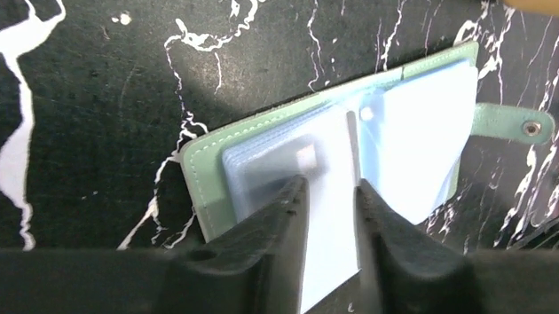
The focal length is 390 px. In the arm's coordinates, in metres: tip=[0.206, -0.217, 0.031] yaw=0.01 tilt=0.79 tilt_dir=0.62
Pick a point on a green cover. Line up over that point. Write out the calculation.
Green cover: pixel (499, 120)
Where the gripper would land: (316, 174)
Gap right in the image ~ 0.131 m
Gap up in the image ~ -0.009 m (measured in the arm's xy plane; from this camera angle, the point appears above the landing spot)
Image right, in the arm's axes = (cos(yaw), sin(yaw)) = (cos(0.01), sin(0.01)) = (1.000, 0.010)
Image up, in the arm's axes = (-sin(yaw), cos(yaw)) = (-0.010, 1.000)
Move = gap right * image right + gap up * image up = 0.131 * (1.000, 0.010) + (-0.009) * (-0.010, 1.000) = (0.131, -0.008) m
Goal = tip + move = (0.206, -0.217) + (0.131, -0.008) = (0.337, -0.225) m
Distance to move = sqrt(0.131**2 + (-0.008)**2) = 0.131 m
Already lined up (within 0.02 m)? 0.131 >= 0.02, so no
